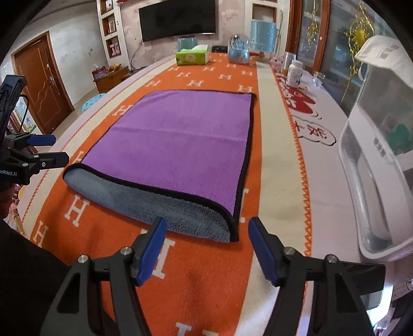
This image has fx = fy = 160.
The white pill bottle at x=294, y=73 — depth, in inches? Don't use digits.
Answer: fifteen inches
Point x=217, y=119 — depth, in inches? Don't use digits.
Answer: eleven inches
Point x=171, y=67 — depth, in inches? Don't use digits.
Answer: twenty-two inches
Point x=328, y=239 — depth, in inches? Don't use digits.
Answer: six inches
